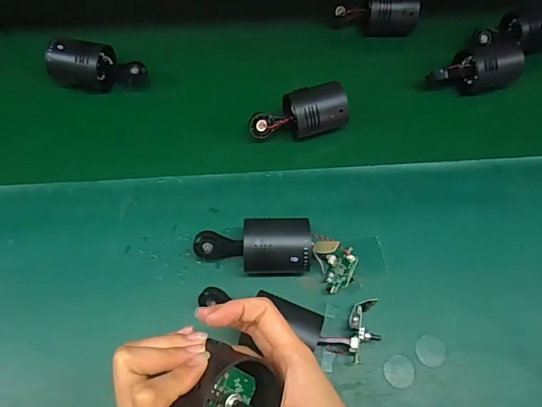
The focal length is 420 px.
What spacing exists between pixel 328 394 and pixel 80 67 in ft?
1.526

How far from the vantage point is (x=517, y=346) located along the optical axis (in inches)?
16.57

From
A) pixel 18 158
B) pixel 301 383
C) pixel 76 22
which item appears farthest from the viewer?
pixel 76 22

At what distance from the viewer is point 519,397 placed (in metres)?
0.397

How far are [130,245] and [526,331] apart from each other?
1.381 ft

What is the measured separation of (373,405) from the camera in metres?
0.391

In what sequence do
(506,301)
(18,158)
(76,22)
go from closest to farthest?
(506,301), (18,158), (76,22)

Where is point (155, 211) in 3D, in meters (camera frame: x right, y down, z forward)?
(-0.129, 0.009, 0.465)

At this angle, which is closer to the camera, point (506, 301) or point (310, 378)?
point (310, 378)

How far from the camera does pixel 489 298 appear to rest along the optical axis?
0.437 metres

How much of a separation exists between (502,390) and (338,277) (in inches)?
7.28

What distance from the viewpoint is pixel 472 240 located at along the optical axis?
18.34 inches

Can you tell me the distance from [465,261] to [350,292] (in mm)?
136

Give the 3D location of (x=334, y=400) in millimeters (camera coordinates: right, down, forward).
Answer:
(37, 113, 240)

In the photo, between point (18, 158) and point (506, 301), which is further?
point (18, 158)

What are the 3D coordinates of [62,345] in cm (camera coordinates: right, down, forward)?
(-20.3, 13.8, 40.1)

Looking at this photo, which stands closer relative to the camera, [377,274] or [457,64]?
[377,274]

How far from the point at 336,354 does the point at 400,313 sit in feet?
0.256

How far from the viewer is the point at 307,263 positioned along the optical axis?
40.1 cm

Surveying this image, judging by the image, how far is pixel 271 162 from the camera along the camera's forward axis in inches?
22.13

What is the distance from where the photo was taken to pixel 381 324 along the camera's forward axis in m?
0.420

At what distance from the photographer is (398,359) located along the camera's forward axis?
15.98 inches

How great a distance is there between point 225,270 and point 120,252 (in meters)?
0.114
